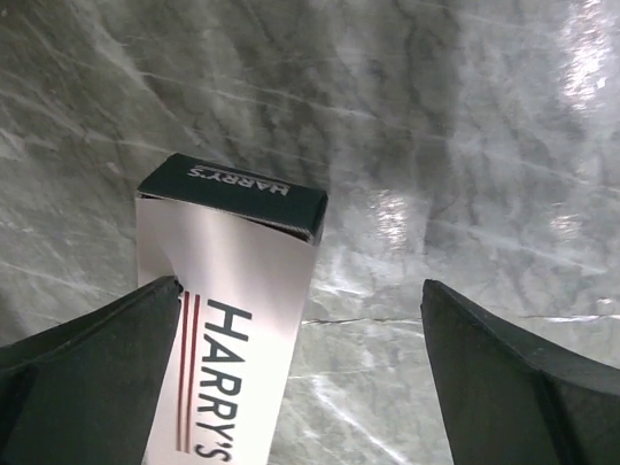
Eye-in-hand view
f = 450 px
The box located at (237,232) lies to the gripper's left.
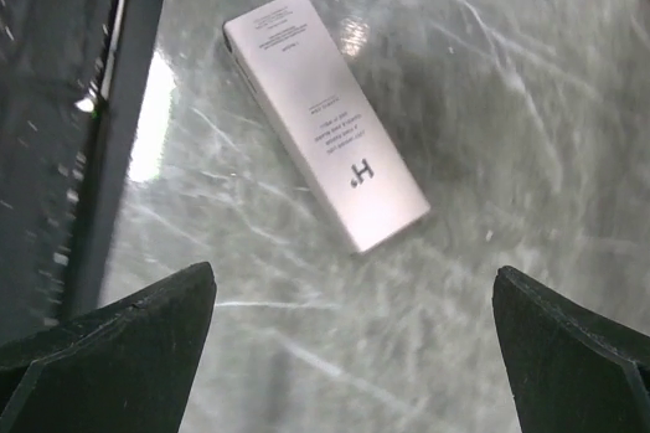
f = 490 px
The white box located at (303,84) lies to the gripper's left.
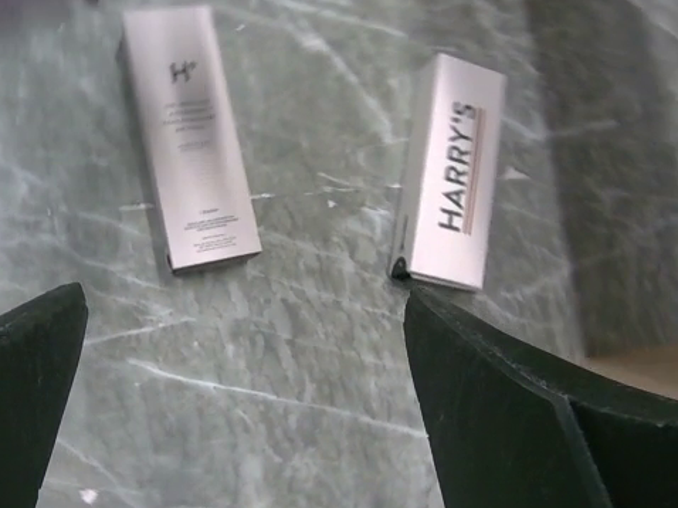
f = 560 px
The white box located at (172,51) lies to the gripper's left.
